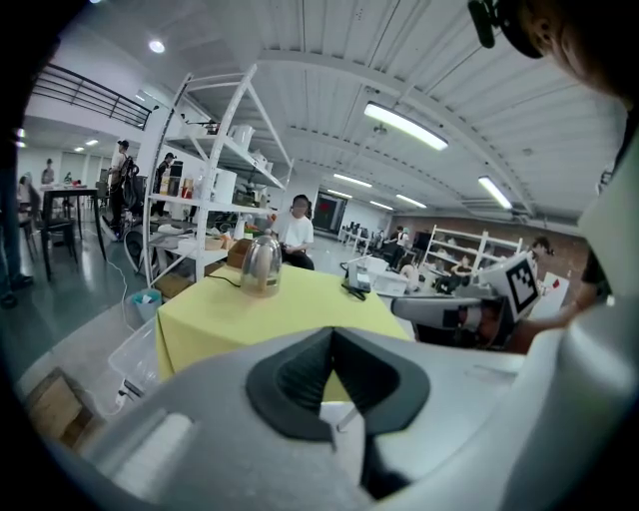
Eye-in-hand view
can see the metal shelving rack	true
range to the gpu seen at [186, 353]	no gpu in view
